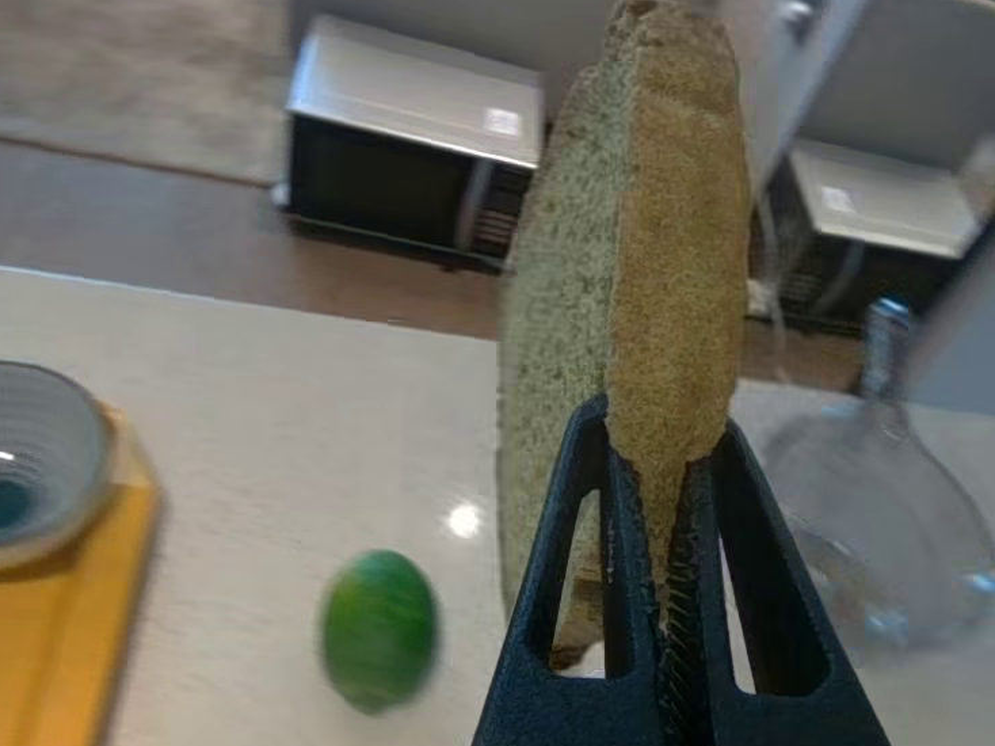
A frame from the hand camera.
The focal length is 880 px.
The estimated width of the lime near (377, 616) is 5.7 cm.
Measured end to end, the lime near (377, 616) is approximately 8.4 cm.
